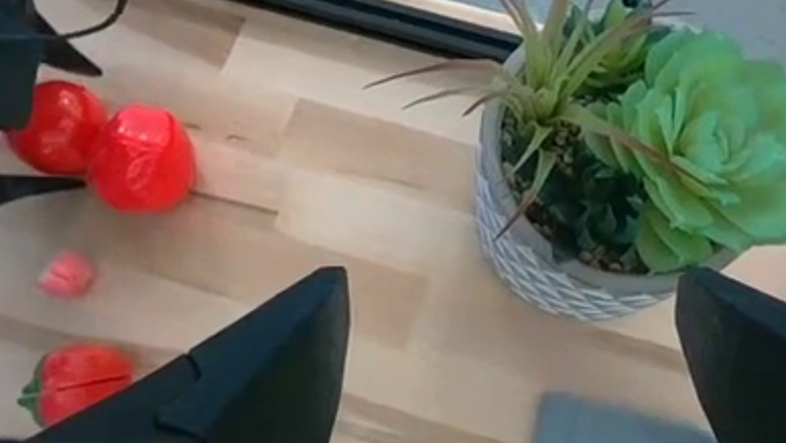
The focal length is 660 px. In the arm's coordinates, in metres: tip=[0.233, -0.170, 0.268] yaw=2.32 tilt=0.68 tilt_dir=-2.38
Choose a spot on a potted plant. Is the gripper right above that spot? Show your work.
Potted plant: pixel (622, 167)
Where the gripper would land: (492, 368)
Offset right in the image ≈ 0.046 m
Offset up in the image ≈ 0.067 m
Image right, in the arm's axes = (cos(yaw), sin(yaw)) = (cos(2.32), sin(2.32)) = (-0.681, 0.732)
Image up, in the arm's axes = (-sin(yaw), cos(yaw)) = (-0.732, -0.681)
Move = offset right × image right + offset up × image up = 0.046 × (-0.681, 0.732) + 0.067 × (-0.732, -0.681) = (-0.080, -0.012) m
Target = tip + move = (0.233, -0.170) + (-0.080, -0.012) = (0.153, -0.182) m
Length of the move = √((-0.080)² + (-0.012)²) = 0.081 m
Lined up (within 0.02 m)? 0.081 ≥ 0.02, so no
